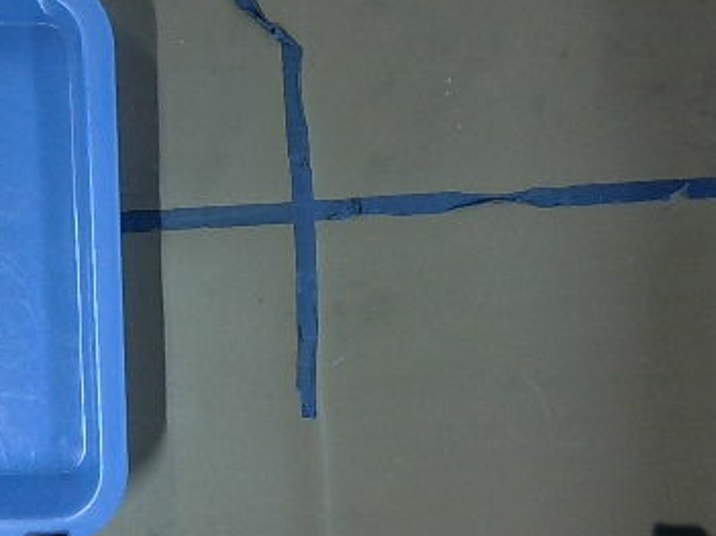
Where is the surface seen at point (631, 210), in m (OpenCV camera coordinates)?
(0.129, -0.028, 0.456)

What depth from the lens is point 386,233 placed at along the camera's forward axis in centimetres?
44.9

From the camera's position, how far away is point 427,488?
47.8 cm

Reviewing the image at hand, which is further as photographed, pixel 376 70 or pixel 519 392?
pixel 519 392

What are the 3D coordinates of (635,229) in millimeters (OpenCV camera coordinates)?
(132, -19, 459)

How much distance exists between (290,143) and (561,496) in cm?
22.1

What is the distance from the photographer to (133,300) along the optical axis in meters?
0.447

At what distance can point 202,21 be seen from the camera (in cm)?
42.2

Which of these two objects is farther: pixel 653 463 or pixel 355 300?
pixel 653 463

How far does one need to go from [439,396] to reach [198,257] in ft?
0.443

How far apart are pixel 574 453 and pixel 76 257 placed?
261 millimetres

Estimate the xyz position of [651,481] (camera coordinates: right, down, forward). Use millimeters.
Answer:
(145, 106, 487)

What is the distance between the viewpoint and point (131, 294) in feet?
1.464

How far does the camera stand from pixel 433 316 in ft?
1.509

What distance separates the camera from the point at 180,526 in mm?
473

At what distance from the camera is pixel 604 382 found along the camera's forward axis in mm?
474

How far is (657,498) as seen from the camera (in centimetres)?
48.9

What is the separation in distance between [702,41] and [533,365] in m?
0.172

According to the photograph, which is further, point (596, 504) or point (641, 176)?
point (596, 504)

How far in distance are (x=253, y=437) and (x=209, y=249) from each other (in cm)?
9.6

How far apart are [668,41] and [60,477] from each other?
356 millimetres
